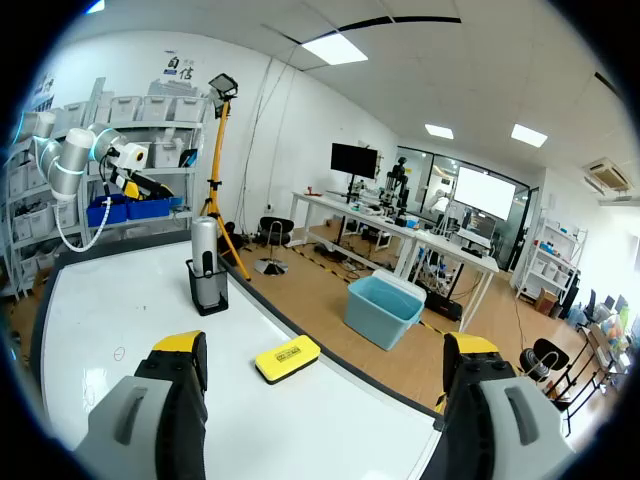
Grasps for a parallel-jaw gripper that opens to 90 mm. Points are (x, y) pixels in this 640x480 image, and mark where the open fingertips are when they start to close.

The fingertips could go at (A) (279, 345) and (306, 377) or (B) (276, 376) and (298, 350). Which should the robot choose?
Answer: A

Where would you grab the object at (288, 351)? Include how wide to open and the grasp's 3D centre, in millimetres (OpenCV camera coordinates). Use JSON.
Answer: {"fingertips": [[278, 344], [310, 377]], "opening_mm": 88, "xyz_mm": [-55, 198, 320]}

